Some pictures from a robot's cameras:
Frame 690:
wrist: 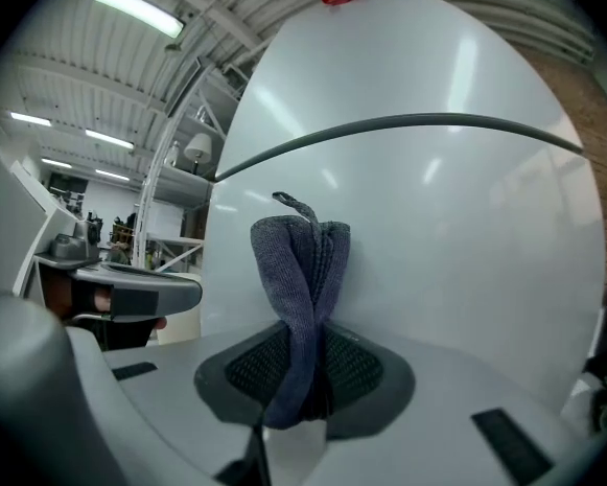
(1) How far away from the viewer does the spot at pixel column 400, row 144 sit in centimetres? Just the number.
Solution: 10.1
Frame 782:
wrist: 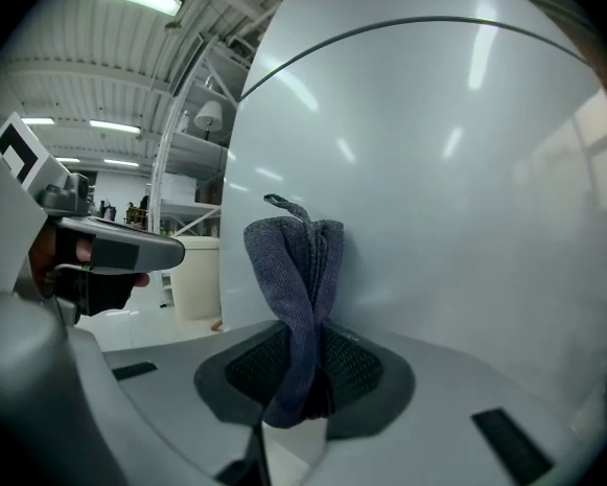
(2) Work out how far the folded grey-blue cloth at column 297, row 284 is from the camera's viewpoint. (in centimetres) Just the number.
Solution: 9.7
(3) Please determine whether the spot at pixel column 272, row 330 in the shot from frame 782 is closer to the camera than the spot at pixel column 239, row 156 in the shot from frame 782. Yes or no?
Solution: Yes.
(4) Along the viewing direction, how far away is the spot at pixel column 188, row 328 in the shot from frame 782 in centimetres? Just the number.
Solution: 57.2
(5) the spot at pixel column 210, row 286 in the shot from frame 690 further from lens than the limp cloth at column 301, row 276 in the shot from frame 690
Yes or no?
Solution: Yes.
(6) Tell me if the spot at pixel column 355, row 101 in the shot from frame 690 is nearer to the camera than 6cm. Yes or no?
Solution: No.
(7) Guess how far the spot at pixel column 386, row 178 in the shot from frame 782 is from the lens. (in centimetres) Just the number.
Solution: 9.2
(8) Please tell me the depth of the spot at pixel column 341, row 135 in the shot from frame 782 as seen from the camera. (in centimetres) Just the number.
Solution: 10.8
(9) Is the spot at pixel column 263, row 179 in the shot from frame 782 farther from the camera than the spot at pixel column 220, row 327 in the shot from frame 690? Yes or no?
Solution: No.
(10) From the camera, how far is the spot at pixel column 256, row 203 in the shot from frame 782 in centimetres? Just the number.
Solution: 16.8
